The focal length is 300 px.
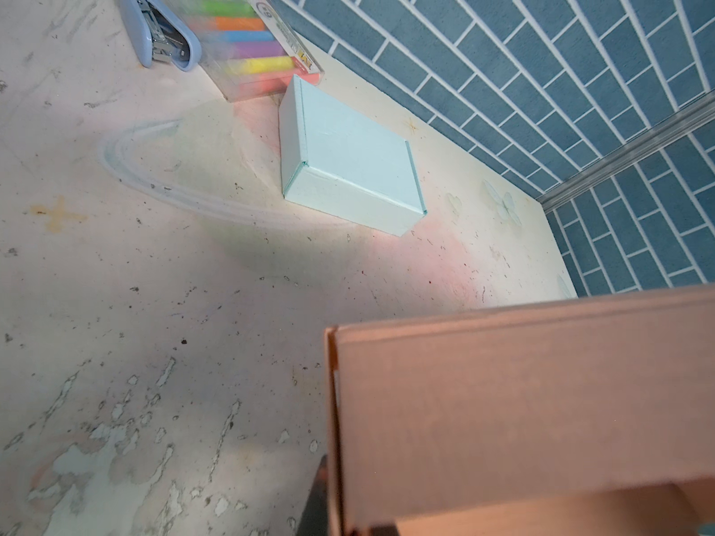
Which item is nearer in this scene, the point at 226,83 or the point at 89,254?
the point at 89,254

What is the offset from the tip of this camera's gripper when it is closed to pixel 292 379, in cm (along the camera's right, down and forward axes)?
(-4.3, 1.9, 12.3)

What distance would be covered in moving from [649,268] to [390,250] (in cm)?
64.3

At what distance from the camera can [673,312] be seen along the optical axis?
88 millimetres

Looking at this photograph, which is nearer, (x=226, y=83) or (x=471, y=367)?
(x=471, y=367)

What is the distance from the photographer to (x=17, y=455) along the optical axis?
0.12m

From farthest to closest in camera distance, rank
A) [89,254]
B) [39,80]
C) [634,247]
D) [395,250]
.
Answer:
[634,247] > [395,250] > [39,80] > [89,254]

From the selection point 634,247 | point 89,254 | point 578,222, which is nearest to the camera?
point 89,254

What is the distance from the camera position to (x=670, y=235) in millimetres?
642

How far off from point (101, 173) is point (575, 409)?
0.27 m

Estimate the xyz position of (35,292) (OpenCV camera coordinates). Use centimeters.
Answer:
(-17.0, 1.2, 15.0)

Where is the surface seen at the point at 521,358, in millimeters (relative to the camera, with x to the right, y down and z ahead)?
(41, 22, 76)

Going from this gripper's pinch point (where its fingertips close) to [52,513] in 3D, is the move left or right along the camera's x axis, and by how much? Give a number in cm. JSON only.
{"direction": "left", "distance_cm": 13.2}

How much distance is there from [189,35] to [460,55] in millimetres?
413

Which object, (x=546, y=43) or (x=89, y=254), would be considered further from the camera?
(x=546, y=43)

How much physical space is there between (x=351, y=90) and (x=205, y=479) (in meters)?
0.45

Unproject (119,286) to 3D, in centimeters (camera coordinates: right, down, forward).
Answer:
(-14.4, 1.1, 17.4)

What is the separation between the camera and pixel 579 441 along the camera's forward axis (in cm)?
6.7

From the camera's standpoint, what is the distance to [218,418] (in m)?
0.17

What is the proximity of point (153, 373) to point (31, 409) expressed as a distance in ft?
0.17

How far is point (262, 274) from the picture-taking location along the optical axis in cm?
23.4

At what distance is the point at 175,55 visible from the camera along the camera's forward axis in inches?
10.39

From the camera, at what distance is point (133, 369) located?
6.31 inches

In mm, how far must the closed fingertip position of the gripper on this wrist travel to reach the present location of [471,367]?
51

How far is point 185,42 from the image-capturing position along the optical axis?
260 mm

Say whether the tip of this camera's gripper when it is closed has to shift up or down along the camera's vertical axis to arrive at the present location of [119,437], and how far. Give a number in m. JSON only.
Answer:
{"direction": "down", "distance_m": 0.024}

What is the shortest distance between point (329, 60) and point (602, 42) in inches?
17.13
